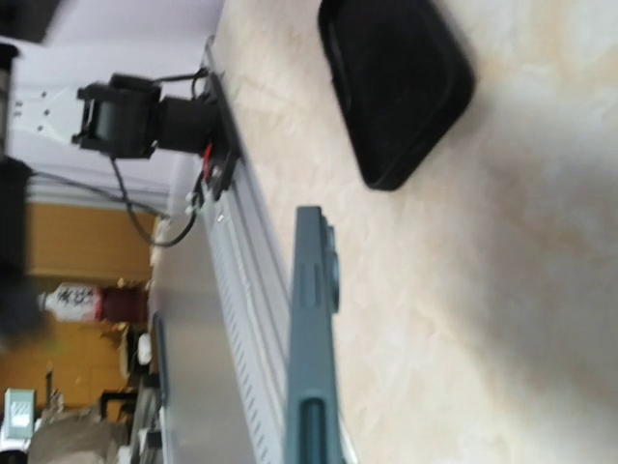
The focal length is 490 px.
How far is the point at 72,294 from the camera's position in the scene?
35.90 inches

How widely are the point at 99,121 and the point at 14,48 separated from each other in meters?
0.298

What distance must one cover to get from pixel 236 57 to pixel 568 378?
483 mm

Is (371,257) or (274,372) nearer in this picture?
(371,257)

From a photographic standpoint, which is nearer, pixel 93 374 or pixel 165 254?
pixel 165 254

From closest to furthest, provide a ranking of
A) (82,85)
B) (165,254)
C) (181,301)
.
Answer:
(181,301) < (82,85) < (165,254)

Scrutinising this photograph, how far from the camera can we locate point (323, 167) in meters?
0.300

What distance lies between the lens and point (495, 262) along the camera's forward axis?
166 millimetres

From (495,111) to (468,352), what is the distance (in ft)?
0.292

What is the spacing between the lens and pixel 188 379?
0.574 metres

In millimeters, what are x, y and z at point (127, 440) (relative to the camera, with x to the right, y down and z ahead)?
(-1011, 1189, 2607)

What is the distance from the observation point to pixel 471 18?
185 mm

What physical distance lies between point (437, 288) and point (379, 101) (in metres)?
0.099

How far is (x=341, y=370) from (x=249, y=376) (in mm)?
144

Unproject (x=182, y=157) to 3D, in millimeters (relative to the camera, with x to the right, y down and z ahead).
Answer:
(-193, -119, 759)

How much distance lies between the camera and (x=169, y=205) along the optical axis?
81.2 cm

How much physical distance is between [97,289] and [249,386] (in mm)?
678

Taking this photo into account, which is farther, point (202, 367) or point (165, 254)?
point (165, 254)

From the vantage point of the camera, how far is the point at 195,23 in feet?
2.226

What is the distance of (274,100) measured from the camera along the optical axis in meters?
0.395

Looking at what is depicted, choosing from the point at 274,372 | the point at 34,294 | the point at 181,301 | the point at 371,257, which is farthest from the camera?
the point at 181,301

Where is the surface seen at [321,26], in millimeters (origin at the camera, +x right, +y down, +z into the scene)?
(10, -129, 295)

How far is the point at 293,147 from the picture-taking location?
0.349 metres
